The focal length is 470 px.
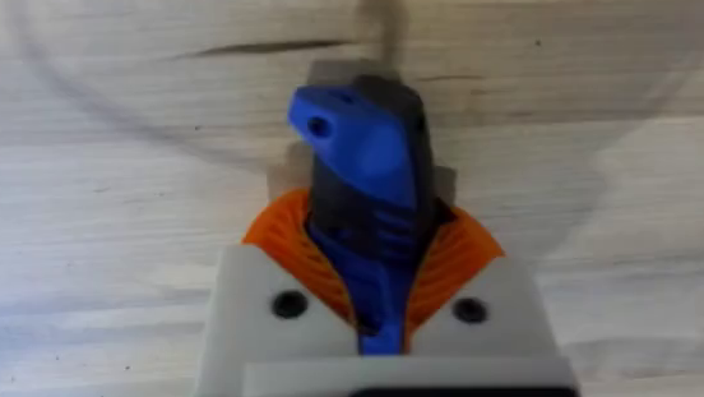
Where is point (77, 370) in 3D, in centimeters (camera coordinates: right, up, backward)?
(-14.3, -8.9, -25.2)

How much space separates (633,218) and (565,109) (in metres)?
0.074

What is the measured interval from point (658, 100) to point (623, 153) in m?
0.025

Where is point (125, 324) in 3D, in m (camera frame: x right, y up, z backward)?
(-0.109, -0.061, -0.233)

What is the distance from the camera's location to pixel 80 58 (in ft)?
0.511

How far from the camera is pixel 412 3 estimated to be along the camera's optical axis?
0.491 feet

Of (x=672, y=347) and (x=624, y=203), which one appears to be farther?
(x=672, y=347)

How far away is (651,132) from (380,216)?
0.117 meters

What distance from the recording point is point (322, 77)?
0.163 m

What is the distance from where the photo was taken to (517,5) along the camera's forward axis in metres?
0.151

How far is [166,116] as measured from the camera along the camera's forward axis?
6.68 inches

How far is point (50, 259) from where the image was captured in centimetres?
20.6

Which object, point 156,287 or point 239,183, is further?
point 156,287

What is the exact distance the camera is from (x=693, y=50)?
16.3 centimetres

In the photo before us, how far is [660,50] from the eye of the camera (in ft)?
0.532

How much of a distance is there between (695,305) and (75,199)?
1.017 feet

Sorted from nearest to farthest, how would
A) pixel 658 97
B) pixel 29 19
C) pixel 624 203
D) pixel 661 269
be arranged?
pixel 29 19 < pixel 658 97 < pixel 624 203 < pixel 661 269

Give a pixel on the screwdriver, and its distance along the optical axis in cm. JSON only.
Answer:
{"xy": [362, 141], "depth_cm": 15.7}
